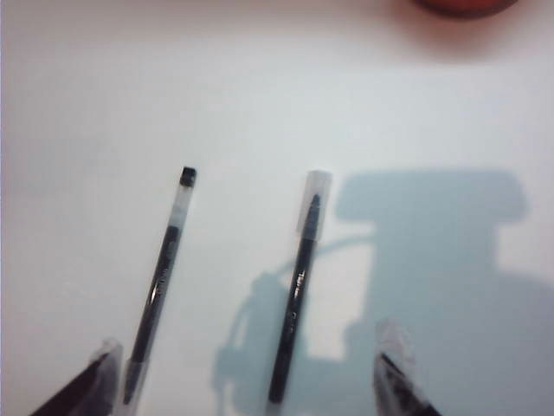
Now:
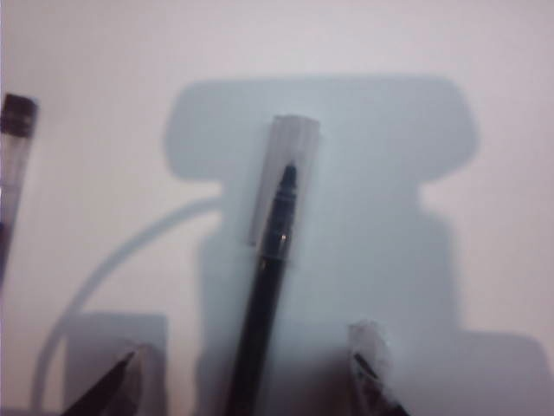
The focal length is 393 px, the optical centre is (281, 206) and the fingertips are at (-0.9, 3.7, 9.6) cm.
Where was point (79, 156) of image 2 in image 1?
[215, 195]
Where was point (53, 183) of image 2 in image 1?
[202, 208]
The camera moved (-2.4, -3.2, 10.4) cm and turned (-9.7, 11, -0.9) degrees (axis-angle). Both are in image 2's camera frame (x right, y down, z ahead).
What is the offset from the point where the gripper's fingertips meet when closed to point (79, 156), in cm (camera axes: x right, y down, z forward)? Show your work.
Match in image 1: (215, 195)
Lens distortion: small
With the camera's turn undone = (215, 195) rotated by (9.7, -11, 0.9) degrees = (132, 123)
Shift in x = 132 − 79 = 53 px
Pixels from centre = 132 − 281 = -149 px
Depth = (focal length × move right − pixels from centre × move ahead) / shift = (393 × (-2.4) − (-149) × 10.4) / 53 = (-943.2 − (-1549.6)) / 53 = 606.4 / 53 = 11.4 cm
Right of the camera = (x − centre x) × depth / focal length = (79 − 281) × 11.4 / 393 = -5.9 cm
Down from the camera = (y − centre y) × depth / focal length = (156 − 206) × 11.4 / 393 = -1.5 cm
From the fingertips = (right, down, depth) − fingertips = (-5.9, -1.5, 11.4) − (-0.9, 3.7, 9.6) = (-5.0, -5.2, 1.8) cm
Between the fingers? no
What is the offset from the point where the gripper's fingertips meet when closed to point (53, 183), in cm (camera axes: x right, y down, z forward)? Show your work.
Match in image 1: (202, 208)
Lens distortion: small
With the camera's turn undone = (202, 208) rotated by (9.7, -11, 0.9) degrees = (118, 137)
Shift in x = 118 − 53 = 65 px
Pixels from centre = 118 − 281 = -163 px
Depth = (focal length × move right − pixels from centre × move ahead) / shift = (393 × (-2.4) − (-163) × 10.4) / 65 = (-943.2 − (-1695.2)) / 65 = 752 / 65 = 11.6 cm
Right of the camera = (x − centre x) × depth / focal length = (53 − 281) × 11.6 / 393 = -6.7 cm
Down from the camera = (y − centre y) × depth / focal length = (183 − 206) × 11.6 / 393 = -0.7 cm
From the fingertips = (right, down, depth) − fingertips = (-6.7, -0.7, 11.6) − (-0.9, 3.7, 9.6) = (-5.8, -4.4, 2.0) cm
Between the fingers? no
